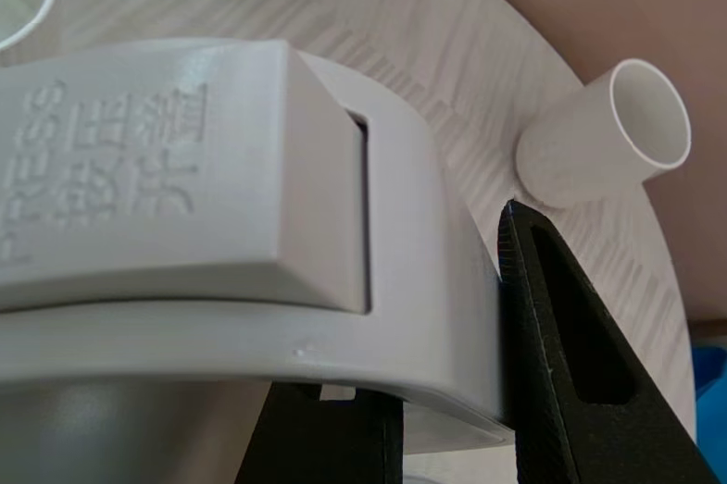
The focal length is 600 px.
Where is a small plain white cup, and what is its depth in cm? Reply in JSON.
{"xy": [607, 139], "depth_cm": 37.3}
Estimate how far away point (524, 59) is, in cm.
48.6
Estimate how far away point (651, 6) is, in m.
0.47
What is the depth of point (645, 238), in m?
0.50
